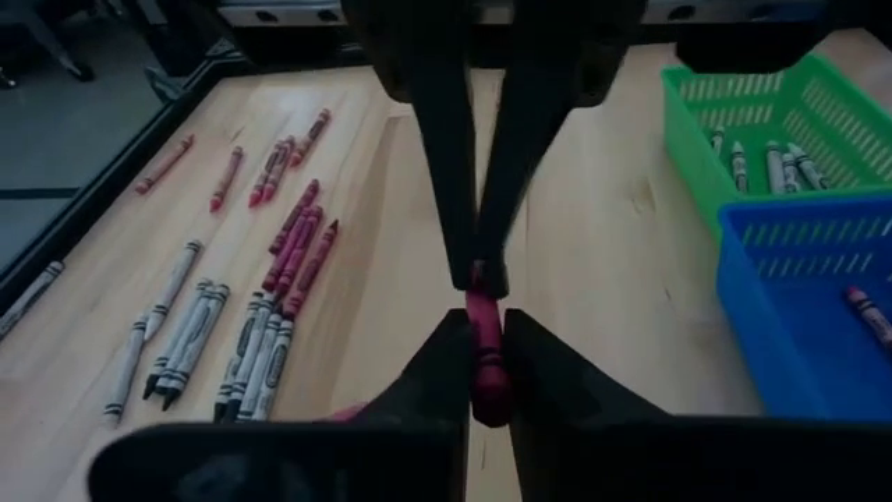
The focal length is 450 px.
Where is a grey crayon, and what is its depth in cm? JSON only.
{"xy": [131, 350], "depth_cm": 29.6}
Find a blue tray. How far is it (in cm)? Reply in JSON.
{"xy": [806, 250], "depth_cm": 25.3}
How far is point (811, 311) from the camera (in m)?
0.25
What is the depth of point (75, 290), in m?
0.35
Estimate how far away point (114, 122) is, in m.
2.42
